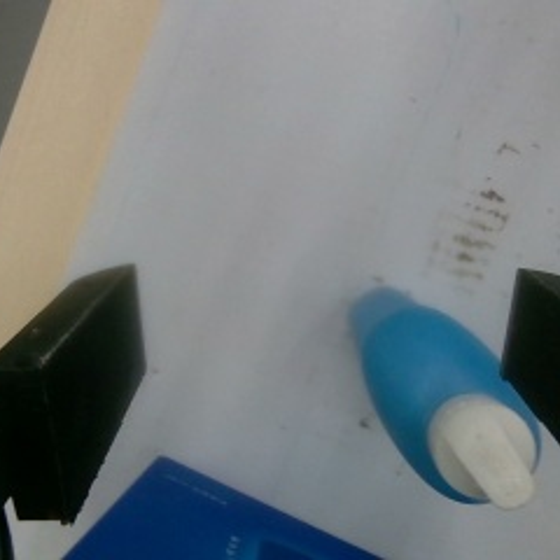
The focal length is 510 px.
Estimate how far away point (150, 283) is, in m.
0.372
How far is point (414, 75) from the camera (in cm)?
34.6
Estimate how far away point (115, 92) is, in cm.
37.5
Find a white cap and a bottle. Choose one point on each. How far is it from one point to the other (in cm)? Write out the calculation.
White cap: at (481, 437), depth ≈ 16.6 cm
Bottle: at (456, 416), depth ≈ 17.4 cm
Gap in the image plane ≈ 0.7 cm
Depth gap = 17.4 - 16.6 = 0.8 cm
Straight-line distance = √(gap in the image plane² + depth gap²) = √(0.7² + 0.8²) = 1.1 cm
